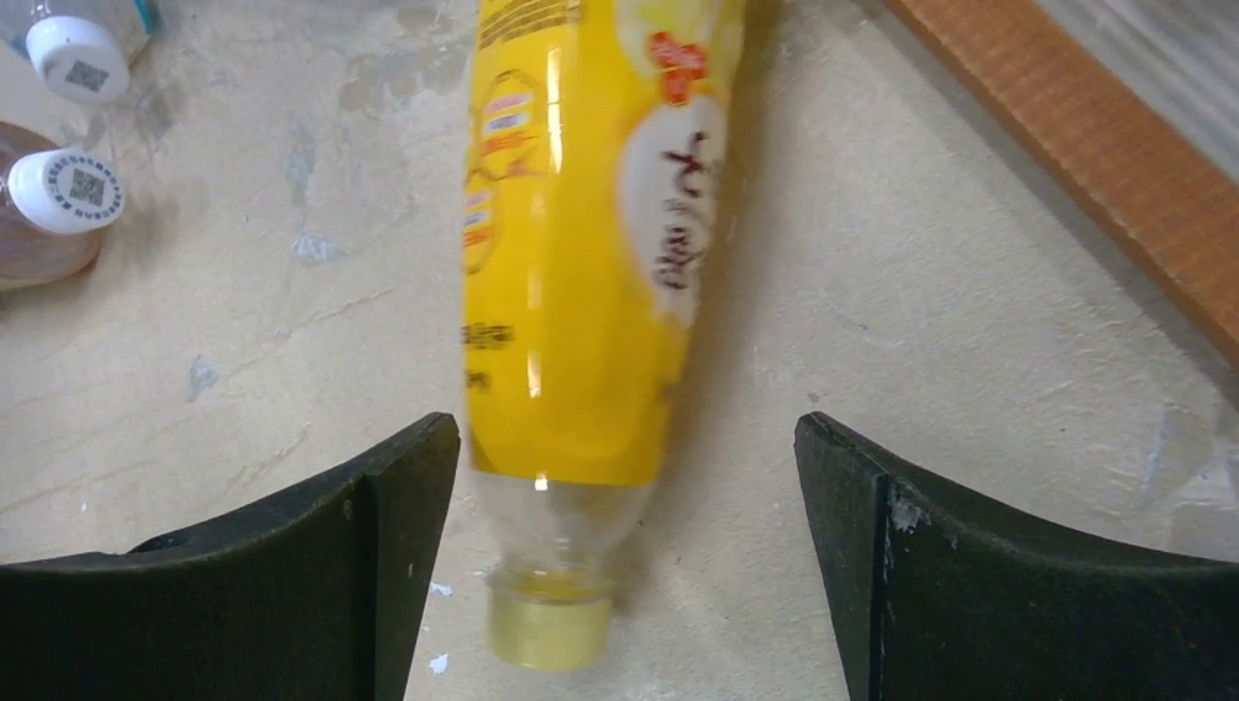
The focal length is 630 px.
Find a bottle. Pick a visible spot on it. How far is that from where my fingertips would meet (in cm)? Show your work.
Where the fingertips would meet: pixel (624, 426), depth ≈ 15.0 cm
Bottle: pixel (585, 249), depth ≈ 13.5 cm
Ahead = object depth - fingertip depth = 13.5 - 15.0 = -1.5 cm
Right of the fingertips ≈ -0.8 cm
Down from the fingertips ≈ -3.9 cm
Straight-line distance = √(ahead² + right² + down²) = √((-1.5)² + (-0.8)² + (-3.9)²) = 4.3 cm
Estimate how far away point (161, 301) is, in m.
0.263
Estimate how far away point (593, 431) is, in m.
0.140
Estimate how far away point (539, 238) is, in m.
0.135
